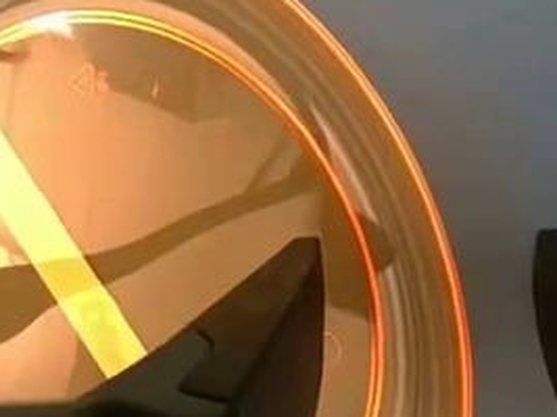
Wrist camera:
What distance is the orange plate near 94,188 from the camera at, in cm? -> Approximately 14 centimetres.
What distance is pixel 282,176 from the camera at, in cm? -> Approximately 12 centimetres.
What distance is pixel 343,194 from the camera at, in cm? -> Approximately 12 centimetres.
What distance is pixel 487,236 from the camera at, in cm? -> Approximately 11 centimetres.
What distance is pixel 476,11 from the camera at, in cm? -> Approximately 10 centimetres.
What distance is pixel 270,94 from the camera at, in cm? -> Approximately 12 centimetres.
